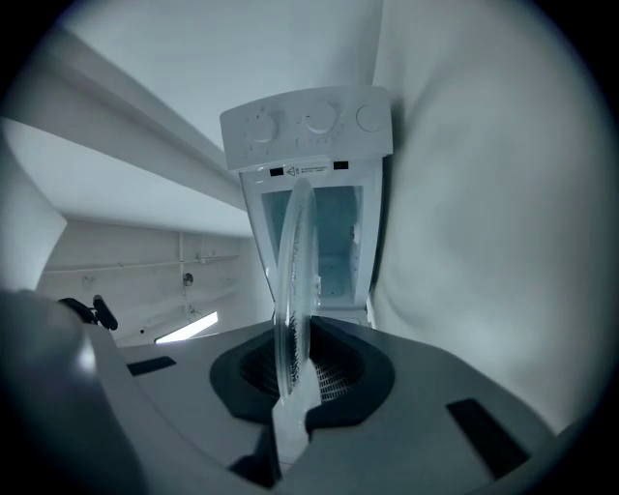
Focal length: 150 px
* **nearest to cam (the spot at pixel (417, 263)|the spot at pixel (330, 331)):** spot at pixel (330, 331)
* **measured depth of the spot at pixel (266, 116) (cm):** 15.2
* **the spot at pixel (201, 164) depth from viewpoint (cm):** 57.9
